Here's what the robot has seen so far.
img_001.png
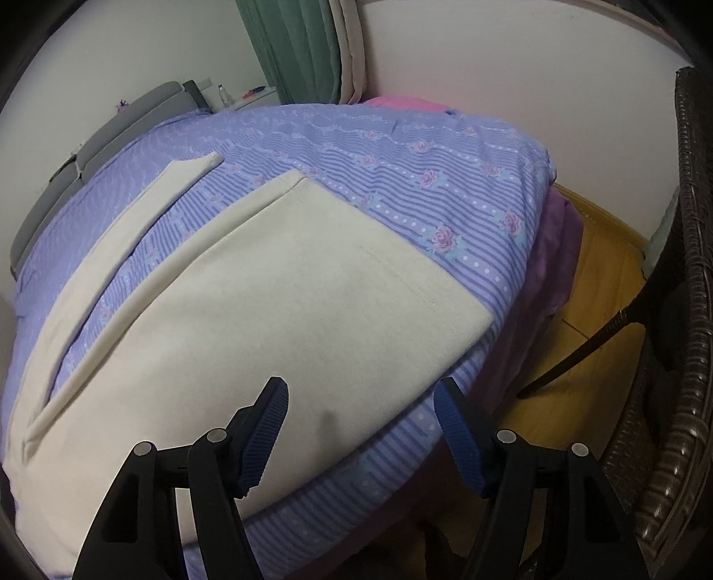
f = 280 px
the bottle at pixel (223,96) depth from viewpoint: 58.5 inches
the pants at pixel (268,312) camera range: 7.2 inches
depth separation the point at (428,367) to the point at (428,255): 1.4 inches
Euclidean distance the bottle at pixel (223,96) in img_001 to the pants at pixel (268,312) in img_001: 91.8 inches
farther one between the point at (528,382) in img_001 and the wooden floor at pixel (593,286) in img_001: the wooden floor at pixel (593,286) in img_001
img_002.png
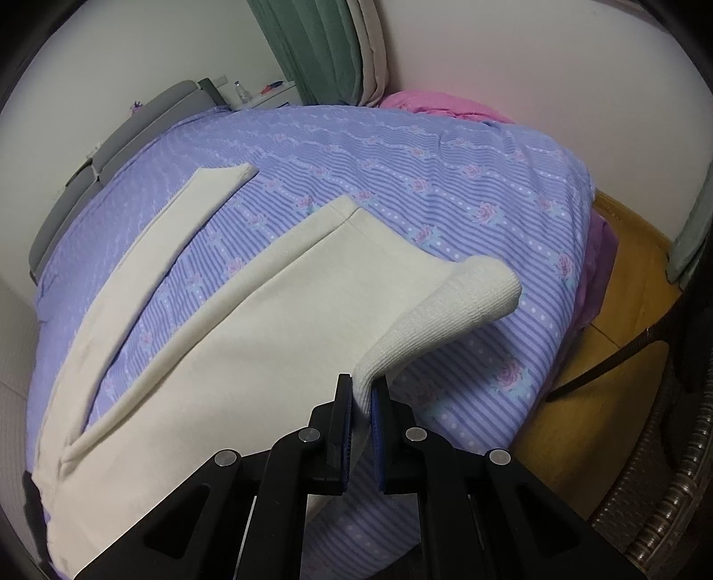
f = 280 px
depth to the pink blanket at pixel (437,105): 37.0 inches
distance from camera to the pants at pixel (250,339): 8.5 inches
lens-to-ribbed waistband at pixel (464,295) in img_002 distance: 4.3 inches
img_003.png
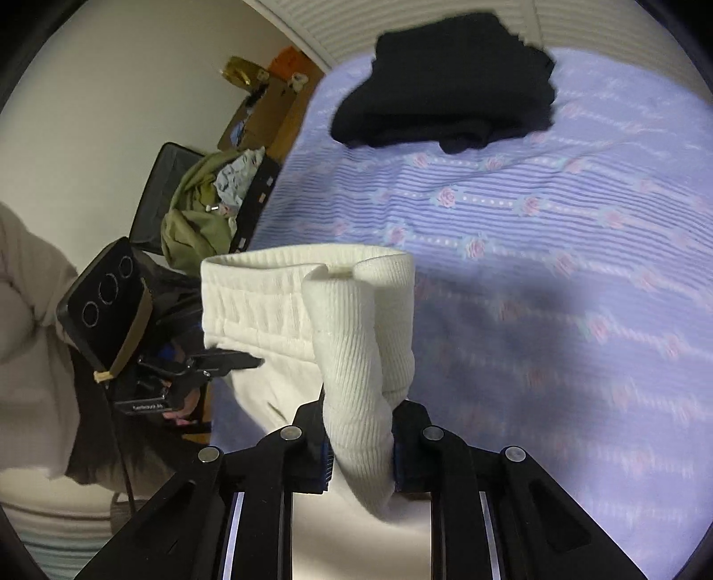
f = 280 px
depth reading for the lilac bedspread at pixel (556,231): 7.8 inches
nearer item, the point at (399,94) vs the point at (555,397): the point at (555,397)
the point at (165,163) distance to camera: 45.1 inches
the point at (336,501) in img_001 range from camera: 5.3 inches
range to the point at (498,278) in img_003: 8.8 inches
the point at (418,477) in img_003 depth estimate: 2.4 inches
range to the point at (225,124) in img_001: 24.4 inches
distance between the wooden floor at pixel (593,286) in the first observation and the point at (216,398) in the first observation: 42.2 inches
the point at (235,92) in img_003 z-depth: 57.6 inches
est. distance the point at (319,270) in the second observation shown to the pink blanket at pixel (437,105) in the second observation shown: 46.1 inches
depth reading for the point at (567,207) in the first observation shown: 11.1 inches
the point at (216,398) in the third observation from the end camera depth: 6.2 inches
